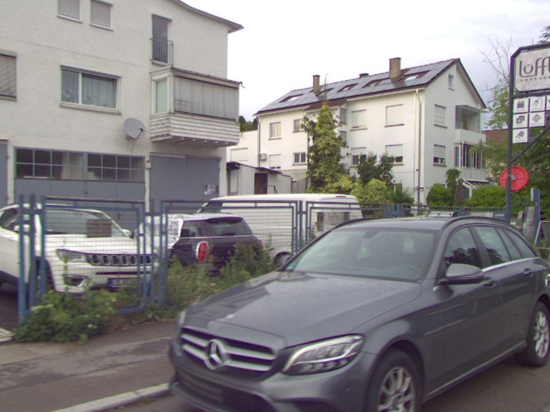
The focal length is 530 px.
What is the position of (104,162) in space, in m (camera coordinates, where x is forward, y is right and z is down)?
(22.23, -7.41, -1.84)

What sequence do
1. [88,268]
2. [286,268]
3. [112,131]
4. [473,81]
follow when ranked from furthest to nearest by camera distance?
1. [473,81]
2. [112,131]
3. [88,268]
4. [286,268]

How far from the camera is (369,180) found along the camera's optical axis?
34729 millimetres

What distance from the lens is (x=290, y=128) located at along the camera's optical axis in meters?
45.9

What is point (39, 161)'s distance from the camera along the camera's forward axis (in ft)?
55.8

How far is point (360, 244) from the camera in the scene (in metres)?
5.59

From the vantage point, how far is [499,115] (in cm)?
3598

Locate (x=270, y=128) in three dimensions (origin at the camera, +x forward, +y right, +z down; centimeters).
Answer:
(4756, -46, -671)

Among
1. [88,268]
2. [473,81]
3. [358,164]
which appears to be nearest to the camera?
[88,268]

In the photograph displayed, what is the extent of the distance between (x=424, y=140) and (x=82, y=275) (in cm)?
3417

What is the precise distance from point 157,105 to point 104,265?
567 inches

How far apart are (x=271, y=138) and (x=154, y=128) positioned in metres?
27.6

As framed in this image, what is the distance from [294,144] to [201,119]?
83.3 ft

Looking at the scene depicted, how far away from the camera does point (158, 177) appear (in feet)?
68.0

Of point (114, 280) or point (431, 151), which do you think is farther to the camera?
point (431, 151)

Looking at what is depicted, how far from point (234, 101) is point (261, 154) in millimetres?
25713

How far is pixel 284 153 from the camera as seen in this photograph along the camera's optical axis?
152 ft

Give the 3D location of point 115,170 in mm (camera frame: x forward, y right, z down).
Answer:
(21682, -6761, -1451)

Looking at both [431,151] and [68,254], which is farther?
[431,151]

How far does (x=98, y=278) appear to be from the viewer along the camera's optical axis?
22.7 ft

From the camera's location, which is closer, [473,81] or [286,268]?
[286,268]

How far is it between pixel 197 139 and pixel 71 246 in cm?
1476

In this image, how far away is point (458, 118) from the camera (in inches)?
1641
